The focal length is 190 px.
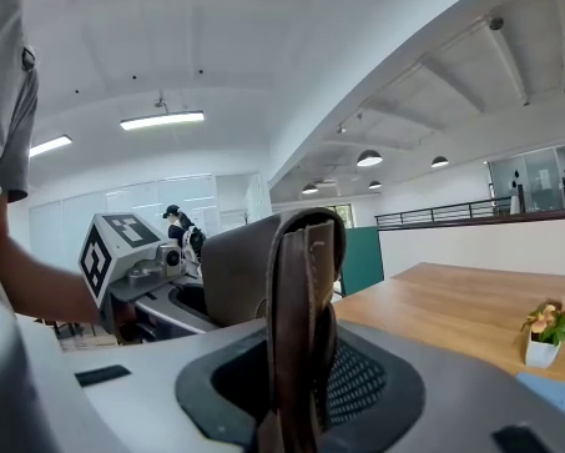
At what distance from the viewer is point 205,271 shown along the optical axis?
160 millimetres

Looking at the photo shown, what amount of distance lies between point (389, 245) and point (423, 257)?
280 millimetres

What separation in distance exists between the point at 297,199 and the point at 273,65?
4.129 metres

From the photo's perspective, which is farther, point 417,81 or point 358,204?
point 358,204

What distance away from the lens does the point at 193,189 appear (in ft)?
11.869

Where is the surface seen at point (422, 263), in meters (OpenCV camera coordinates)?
(0.811, 0.225, 0.915)

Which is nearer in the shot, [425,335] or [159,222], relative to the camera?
[425,335]

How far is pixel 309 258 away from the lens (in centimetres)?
7.3

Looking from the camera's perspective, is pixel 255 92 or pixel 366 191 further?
pixel 366 191

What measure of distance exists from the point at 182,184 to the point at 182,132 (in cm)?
103.4

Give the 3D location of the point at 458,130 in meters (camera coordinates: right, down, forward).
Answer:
(5.237, -2.989, 3.886)

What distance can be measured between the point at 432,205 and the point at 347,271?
5.564 m

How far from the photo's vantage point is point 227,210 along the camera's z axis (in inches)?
162.37

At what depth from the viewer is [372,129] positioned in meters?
4.555

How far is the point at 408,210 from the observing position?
585.8 cm

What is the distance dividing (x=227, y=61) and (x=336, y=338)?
358.4 cm

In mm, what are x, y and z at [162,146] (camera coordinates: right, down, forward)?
(-2421, -1561, 3372)

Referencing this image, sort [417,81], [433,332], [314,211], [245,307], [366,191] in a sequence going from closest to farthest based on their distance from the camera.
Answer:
[314,211] → [245,307] → [433,332] → [417,81] → [366,191]

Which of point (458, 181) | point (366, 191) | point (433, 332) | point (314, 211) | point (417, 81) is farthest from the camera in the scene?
point (366, 191)

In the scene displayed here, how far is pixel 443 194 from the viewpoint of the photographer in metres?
4.814

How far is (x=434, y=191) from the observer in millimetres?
5025

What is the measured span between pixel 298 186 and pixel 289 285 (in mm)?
6316

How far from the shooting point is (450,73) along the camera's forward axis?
2303mm
